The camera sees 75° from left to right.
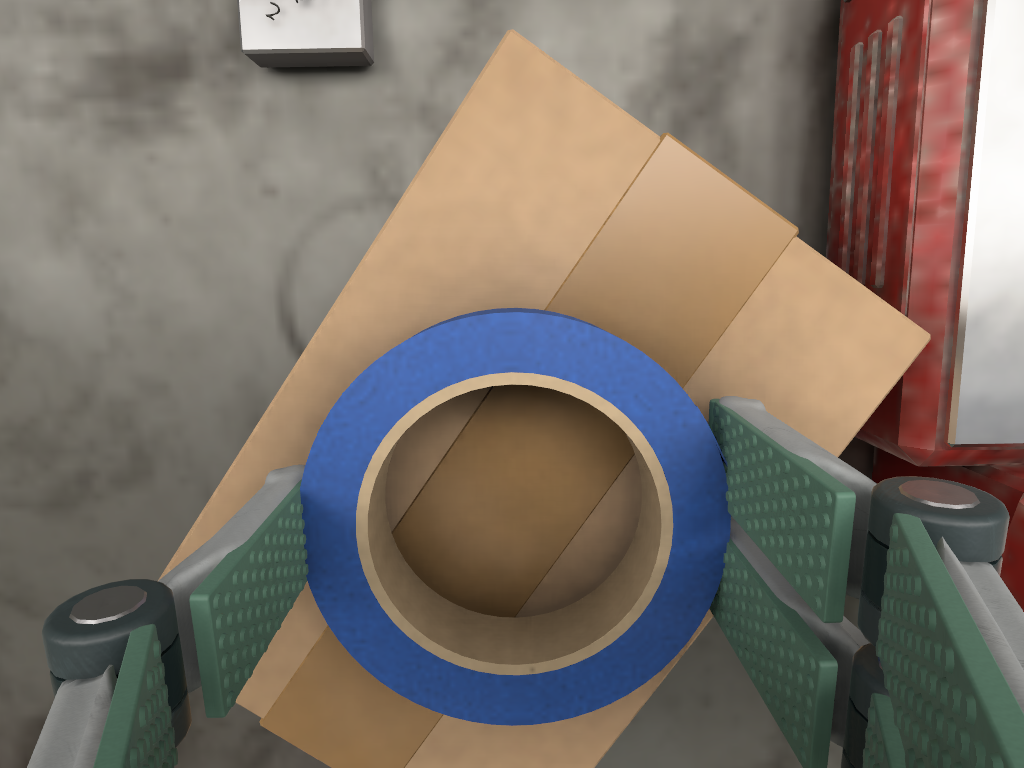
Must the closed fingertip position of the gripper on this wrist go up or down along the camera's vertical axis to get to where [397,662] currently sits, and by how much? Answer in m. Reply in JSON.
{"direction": "down", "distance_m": 0.036}

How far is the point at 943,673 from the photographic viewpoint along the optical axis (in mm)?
77

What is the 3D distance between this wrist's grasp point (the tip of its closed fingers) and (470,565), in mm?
39

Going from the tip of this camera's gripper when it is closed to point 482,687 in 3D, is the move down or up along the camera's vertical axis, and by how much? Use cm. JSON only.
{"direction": "down", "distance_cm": 4.3}

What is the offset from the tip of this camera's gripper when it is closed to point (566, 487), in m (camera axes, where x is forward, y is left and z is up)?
(0.028, -0.016, 0.007)

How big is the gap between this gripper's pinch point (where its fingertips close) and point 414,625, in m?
0.038

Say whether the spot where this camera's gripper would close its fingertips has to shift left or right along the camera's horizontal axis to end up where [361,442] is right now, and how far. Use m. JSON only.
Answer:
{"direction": "left", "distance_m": 0.039}

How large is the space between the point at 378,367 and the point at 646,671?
0.353ft

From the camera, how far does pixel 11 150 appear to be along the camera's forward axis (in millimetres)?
291

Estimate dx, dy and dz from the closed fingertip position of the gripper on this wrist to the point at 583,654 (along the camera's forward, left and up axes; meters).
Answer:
(0.005, -0.018, -0.034)

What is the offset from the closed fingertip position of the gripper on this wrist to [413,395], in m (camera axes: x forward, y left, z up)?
(-0.006, 0.026, 0.035)

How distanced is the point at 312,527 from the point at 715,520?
104 millimetres

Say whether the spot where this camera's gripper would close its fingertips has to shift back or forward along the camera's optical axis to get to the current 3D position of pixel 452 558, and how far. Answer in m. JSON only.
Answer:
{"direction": "forward", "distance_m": 0.032}

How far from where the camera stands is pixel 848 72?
265 mm

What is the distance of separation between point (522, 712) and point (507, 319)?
10.6cm

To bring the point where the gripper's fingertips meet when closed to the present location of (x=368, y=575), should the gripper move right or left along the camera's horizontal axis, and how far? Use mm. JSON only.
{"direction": "left", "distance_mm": 38}

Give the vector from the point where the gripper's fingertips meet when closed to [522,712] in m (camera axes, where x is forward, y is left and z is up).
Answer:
(0.008, -0.002, -0.051)

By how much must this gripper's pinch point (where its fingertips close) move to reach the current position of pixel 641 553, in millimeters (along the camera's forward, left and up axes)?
(15, -36, -10)

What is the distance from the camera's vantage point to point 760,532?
0.150 metres

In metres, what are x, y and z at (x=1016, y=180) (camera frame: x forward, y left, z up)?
(0.210, -0.160, 0.065)
